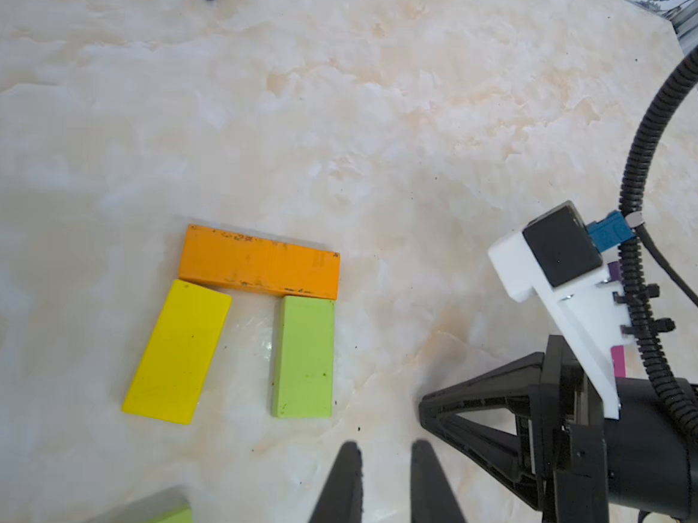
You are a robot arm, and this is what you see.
The lime green block near [304, 358]: how wide?
Around 3.3 cm across.
Hey, which is nearer the camera, the yellow block near [178, 352] or the orange block near [260, 262]?
Looks like the yellow block.
Work out how far the yellow block near [178, 352] is from the lime green block near [304, 358].
Estimated: 6.2 cm.
